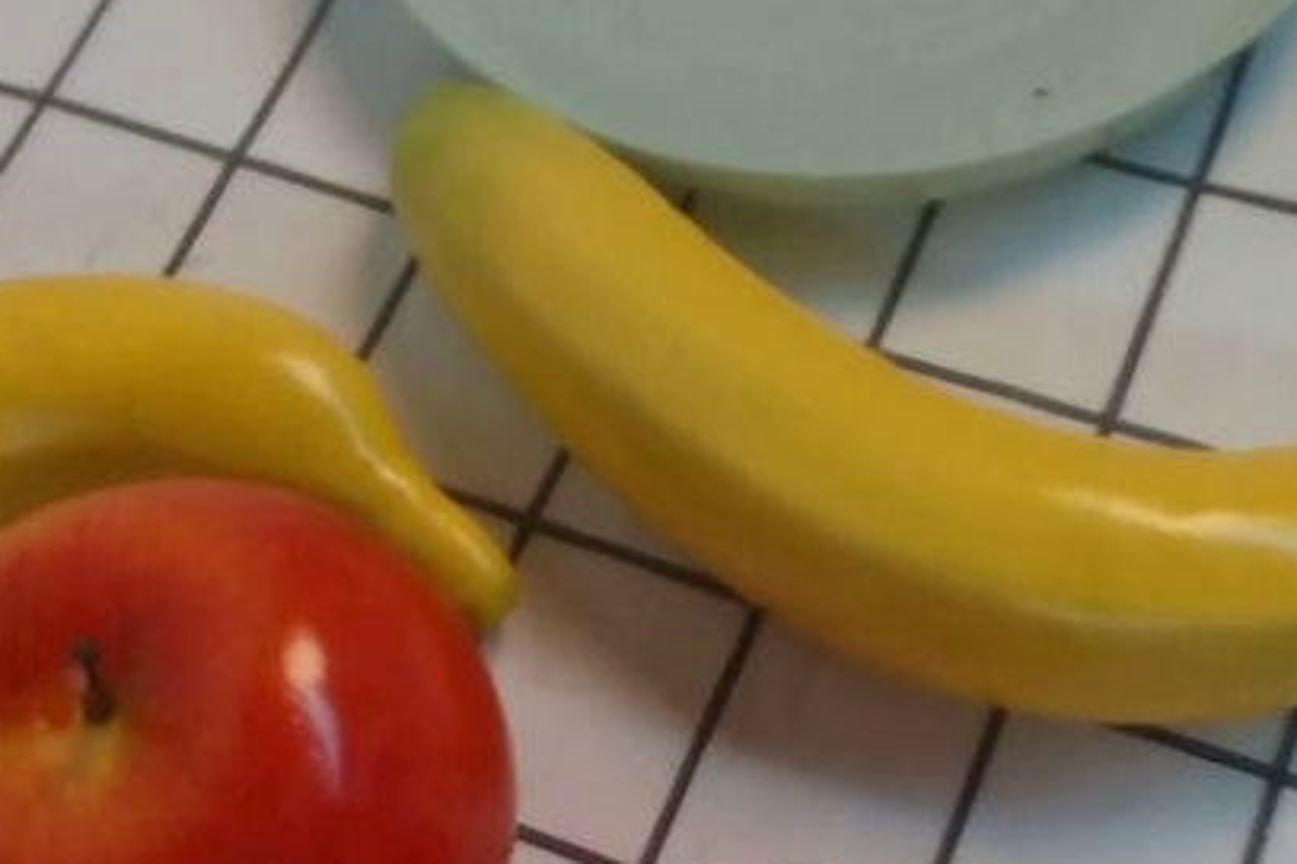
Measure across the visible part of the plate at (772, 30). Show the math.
True size ≈ 13.6 cm
Edges: (428, 31), (1263, 31)
Size in pixels = 1263 - 428 = 835 px
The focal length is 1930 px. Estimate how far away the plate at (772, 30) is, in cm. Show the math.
Depth = focal length * true size / size in pixels = 1930 * 13.6 / 835 = 31.4 cm
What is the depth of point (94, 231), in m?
0.343
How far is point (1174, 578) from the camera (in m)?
0.256
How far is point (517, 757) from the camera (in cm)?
29.3
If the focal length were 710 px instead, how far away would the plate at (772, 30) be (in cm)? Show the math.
Depth = focal length * true size / size in pixels = 710 * 13.6 / 835 = 11.6 cm
